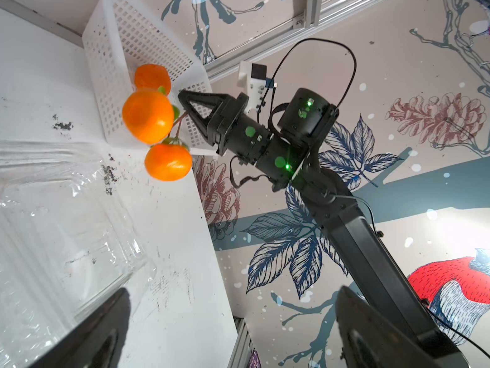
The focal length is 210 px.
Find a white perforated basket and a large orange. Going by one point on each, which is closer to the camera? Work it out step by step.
White perforated basket: at (128, 39), depth ≈ 41.8 cm
Large orange: at (167, 161), depth ≈ 29.9 cm
Compare the depths: 29.9 < 41.8
Closer: large orange
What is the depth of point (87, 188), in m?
0.31
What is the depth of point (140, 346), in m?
0.33
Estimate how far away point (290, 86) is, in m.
0.57
